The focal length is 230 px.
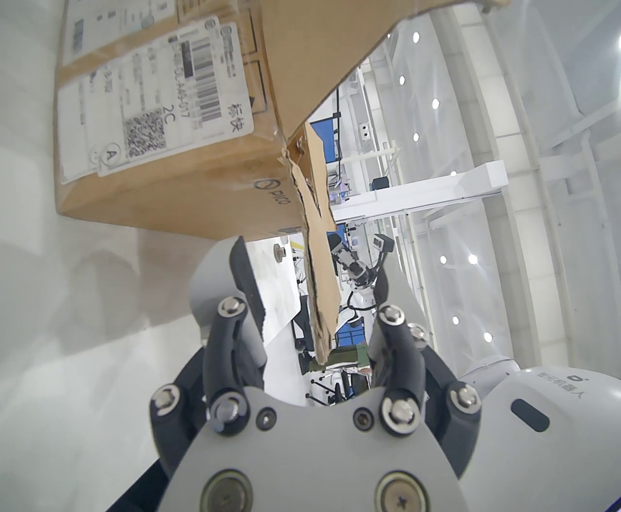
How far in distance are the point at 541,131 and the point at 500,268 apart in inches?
108.49

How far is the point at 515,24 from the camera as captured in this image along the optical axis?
3.568 meters

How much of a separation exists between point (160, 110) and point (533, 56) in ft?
20.211

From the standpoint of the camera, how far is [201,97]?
132 millimetres

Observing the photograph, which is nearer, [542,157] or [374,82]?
[542,157]

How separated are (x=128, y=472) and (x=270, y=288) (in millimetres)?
437

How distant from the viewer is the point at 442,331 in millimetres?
6483

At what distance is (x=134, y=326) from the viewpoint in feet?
0.619

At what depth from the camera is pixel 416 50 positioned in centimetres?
530.5

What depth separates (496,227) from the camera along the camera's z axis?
4833 mm

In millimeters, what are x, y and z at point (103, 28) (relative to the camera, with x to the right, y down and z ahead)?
(-150, -160, 141)

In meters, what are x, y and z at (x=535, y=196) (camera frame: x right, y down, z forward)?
(4.131, -1.139, 4.119)

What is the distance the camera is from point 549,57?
3259 millimetres

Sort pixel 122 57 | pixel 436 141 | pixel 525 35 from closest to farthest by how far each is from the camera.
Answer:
pixel 122 57
pixel 525 35
pixel 436 141

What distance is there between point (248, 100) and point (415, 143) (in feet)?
23.630

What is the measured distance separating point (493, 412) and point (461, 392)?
39.8 centimetres

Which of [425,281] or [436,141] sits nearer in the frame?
[436,141]

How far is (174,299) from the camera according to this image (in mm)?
245

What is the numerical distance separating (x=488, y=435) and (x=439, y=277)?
702.8 centimetres

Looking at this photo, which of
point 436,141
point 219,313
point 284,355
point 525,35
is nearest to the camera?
point 219,313

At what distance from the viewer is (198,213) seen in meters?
0.204

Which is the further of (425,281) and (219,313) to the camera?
(425,281)

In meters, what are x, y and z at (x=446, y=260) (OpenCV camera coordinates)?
(3.586, 0.102, 6.337)
